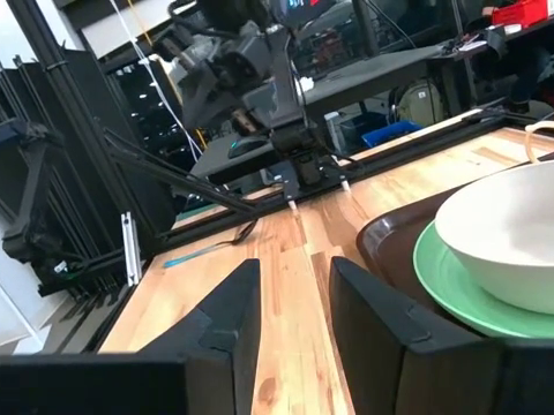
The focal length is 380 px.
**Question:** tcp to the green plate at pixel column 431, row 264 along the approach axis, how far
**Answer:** roughly 21.7 cm

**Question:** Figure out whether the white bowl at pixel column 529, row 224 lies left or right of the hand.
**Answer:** right

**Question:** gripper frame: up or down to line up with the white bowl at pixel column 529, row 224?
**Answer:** down

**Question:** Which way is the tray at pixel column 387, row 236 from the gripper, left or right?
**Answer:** right

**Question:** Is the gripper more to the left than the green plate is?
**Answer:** yes

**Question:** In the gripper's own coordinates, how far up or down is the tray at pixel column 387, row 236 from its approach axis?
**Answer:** 15.0 cm down

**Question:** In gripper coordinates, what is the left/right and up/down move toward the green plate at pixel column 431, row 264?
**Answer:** 15.6 cm to the right and 11.9 cm down

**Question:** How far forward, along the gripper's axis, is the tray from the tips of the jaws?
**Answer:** roughly 34.6 cm

